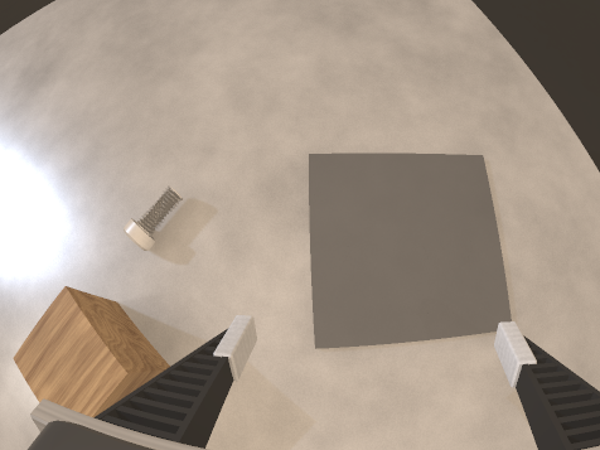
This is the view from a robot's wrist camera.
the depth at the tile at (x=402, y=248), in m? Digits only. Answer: 0.186
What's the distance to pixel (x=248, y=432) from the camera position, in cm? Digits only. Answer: 16.5
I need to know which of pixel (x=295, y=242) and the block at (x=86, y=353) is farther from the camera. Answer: pixel (x=295, y=242)
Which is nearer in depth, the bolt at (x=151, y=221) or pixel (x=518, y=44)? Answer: bolt at (x=151, y=221)
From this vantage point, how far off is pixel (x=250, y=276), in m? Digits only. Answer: 0.190
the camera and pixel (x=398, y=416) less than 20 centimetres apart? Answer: Yes.
